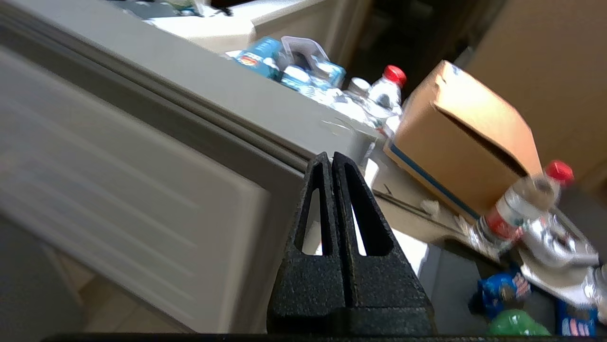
The depth of the spot at pixel x=528, y=324 is 45.1 cm.
Of the pair the spot at pixel x=450, y=125 and the spot at pixel x=145, y=142, the one farther out is the spot at pixel x=450, y=125.
The camera is separated from the spot at pixel x=471, y=225 by 68.4 cm.
In camera coordinates, the spot at pixel x=135, y=288 has a depth of 37.3 cm.
For the spot at pixel x=72, y=76 versus the spot at pixel x=105, y=248, the deeper object is the spot at pixel x=105, y=248.
Measured in 3D, the distance from the spot at pixel x=528, y=324 to the spot at pixel x=72, y=76 is 61.9 cm.
The spot at pixel x=145, y=142 and the spot at pixel x=450, y=125 are 57.3 cm apart.
